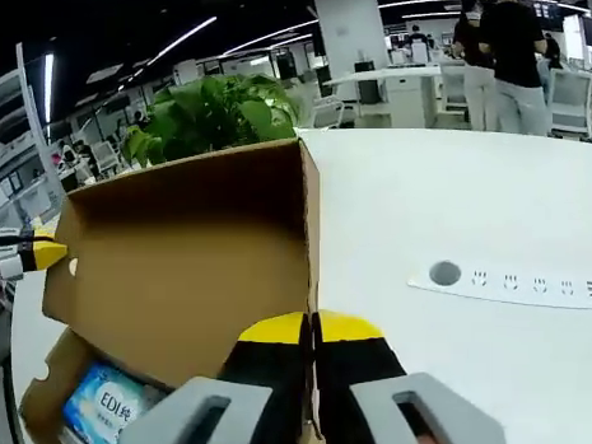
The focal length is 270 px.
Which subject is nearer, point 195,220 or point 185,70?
point 195,220

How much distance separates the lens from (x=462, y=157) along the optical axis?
0.513m

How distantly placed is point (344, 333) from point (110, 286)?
0.231 meters

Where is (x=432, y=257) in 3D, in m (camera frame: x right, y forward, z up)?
(0.174, 0.312, -0.049)

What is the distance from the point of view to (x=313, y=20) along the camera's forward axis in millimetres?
4447

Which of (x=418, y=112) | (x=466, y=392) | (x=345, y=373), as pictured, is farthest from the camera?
(x=418, y=112)

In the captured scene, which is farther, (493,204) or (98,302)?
(493,204)

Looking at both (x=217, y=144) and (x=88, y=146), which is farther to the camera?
(x=88, y=146)

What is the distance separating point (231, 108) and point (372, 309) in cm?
38.2

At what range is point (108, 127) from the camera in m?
4.532

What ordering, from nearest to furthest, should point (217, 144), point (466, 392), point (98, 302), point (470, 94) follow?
point (466, 392), point (98, 302), point (217, 144), point (470, 94)

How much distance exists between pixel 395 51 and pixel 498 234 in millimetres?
5315

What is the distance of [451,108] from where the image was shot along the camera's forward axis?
2222 millimetres

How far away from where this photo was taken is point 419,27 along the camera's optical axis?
402.3 cm

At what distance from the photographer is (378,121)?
3.491m

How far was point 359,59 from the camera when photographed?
445.2 cm

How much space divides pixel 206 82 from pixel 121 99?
6.047 meters

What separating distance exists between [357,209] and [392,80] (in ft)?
8.608

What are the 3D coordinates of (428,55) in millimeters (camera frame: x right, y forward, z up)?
(2407, 3748, 2996)

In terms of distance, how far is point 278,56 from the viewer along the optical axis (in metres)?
4.849

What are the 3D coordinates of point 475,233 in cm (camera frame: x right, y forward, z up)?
(25.2, 31.8, -2.2)

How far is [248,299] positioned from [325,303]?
0.552 ft

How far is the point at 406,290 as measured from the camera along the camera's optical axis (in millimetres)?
284
